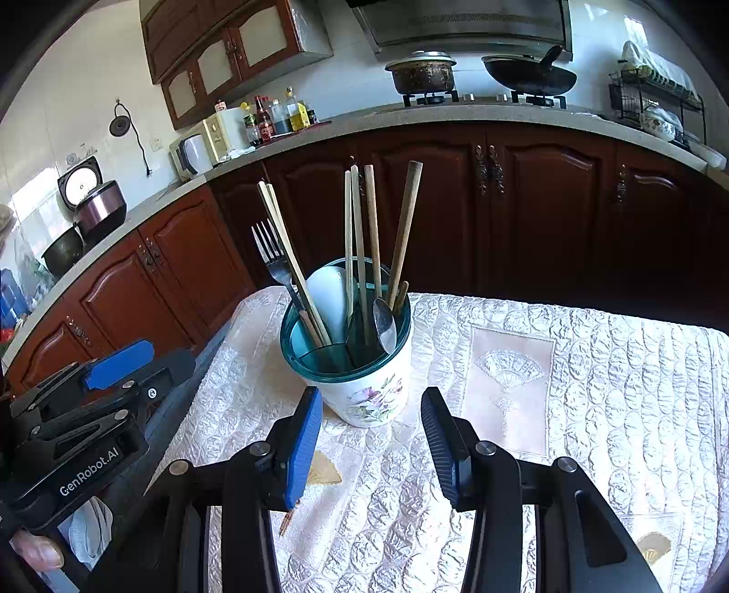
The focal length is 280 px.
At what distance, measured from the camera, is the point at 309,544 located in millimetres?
203

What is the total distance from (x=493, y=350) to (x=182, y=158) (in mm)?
1514

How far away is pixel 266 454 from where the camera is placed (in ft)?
0.258

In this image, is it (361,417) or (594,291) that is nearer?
(361,417)

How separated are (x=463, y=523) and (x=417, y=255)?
2.919 ft

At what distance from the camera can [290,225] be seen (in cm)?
108.3

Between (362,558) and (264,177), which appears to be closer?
(362,558)

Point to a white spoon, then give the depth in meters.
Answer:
(330, 292), 0.276 meters

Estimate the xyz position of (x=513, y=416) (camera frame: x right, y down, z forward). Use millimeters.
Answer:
(152, 96, 255)

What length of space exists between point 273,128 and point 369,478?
1441 mm

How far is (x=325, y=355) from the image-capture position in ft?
0.934

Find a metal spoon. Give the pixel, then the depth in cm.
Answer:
[384,321], 19.9 cm

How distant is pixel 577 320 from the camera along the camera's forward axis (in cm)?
26.0

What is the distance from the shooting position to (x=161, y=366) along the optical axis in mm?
119

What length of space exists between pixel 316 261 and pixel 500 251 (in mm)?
742

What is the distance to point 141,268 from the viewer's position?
85.4 centimetres

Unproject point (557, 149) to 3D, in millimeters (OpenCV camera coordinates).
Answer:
(516, -474, 520)

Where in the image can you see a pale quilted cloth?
[614,388]

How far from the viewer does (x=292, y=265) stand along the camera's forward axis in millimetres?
248

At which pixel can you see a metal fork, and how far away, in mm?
(269, 251), 244 mm

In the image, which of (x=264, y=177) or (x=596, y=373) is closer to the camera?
(x=596, y=373)
